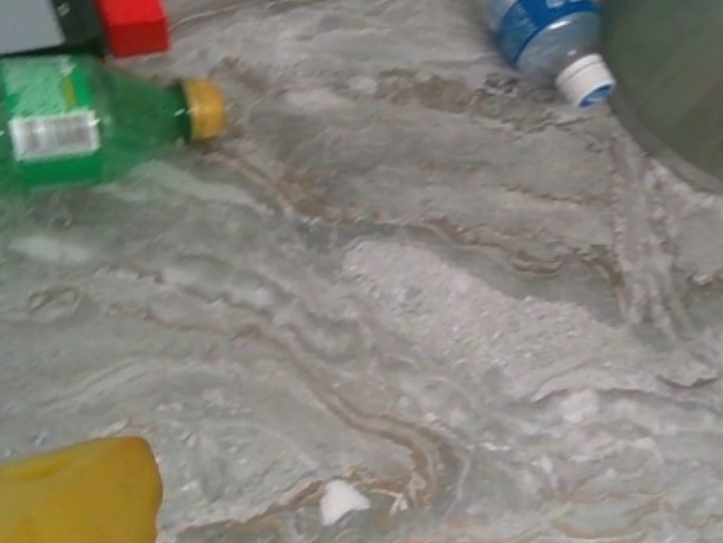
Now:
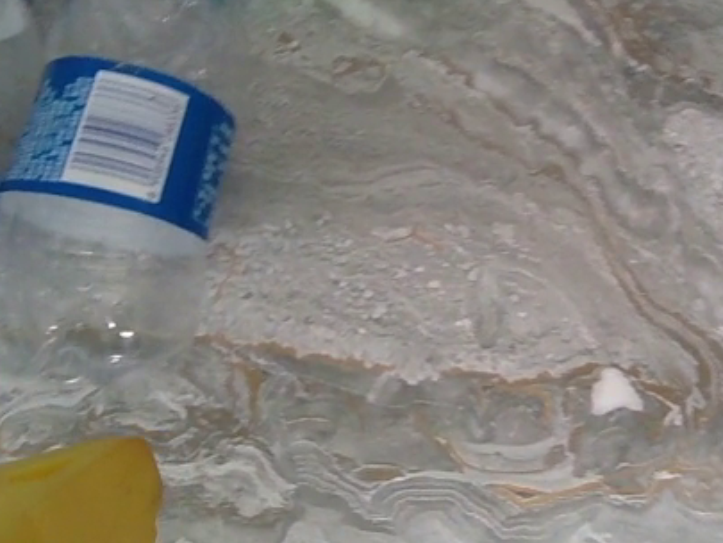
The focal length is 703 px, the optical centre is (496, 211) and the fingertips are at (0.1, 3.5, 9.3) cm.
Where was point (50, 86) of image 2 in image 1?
out of view
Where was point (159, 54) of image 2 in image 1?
out of view
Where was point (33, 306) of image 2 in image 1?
out of view
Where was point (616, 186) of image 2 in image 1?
[309, 326]
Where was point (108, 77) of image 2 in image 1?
out of view
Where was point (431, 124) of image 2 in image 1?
[129, 325]
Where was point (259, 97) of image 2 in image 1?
out of view
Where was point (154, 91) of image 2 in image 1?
out of view
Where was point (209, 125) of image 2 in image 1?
out of view
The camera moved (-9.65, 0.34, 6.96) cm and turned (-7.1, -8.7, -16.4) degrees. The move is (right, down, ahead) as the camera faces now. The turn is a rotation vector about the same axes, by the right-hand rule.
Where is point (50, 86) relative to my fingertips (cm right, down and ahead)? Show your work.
Same point in image 1: out of view, so can't triangulate
Depth by eye ≈ 19.5 cm
Right of the camera = (x - centre x) × depth / focal length = (50 - 496) × 19.5 / 703 = -12.4 cm
Down from the camera = (y - centre y) × depth / focal length = (86 - 211) × 19.5 / 703 = -3.5 cm
Offset = (right, down, depth) - fingertips = (-12.4, -3.5, 19.5) - (0.1, 3.5, 9.3) = (-12.5, -7.0, 10.2) cm
Between the fingers? no
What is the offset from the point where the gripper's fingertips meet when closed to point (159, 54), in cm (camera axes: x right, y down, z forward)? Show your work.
Same point in image 1: out of view, so can't triangulate
Depth by eye ≈ 20.4 cm
Right of the camera = (x - centre x) × depth / focal length = (159 - 496) × 20.4 / 703 = -9.8 cm
Down from the camera = (y - centre y) × depth / focal length = (54 - 211) × 20.4 / 703 = -4.6 cm
Offset = (right, down, depth) - fingertips = (-9.8, -4.6, 20.4) - (0.1, 3.5, 9.3) = (-9.9, -8.1, 11.1) cm
Between the fingers? no
